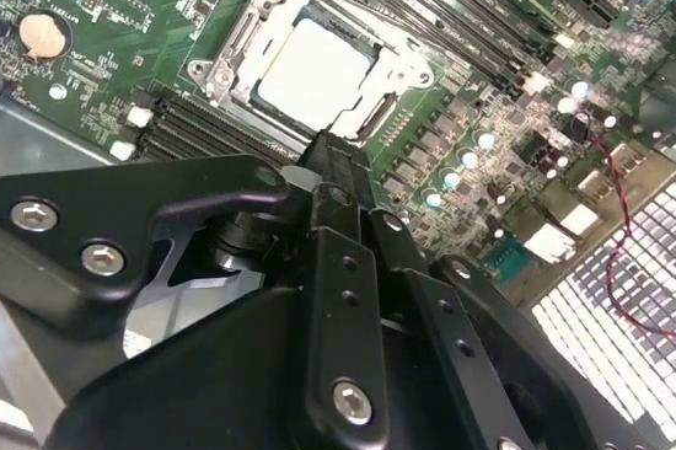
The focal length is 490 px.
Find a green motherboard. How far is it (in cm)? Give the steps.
Position in the image: (463, 33)
Opposite edges: (12, 88), (644, 88)
Size in pixels = 644 - 12 = 632 px
True size: about 31.7 cm
Depth = focal length * true size / size in pixels = 490 * 31.7 / 632 = 24.6 cm
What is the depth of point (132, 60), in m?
0.233
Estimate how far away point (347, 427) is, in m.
0.061
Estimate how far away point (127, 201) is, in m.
0.085
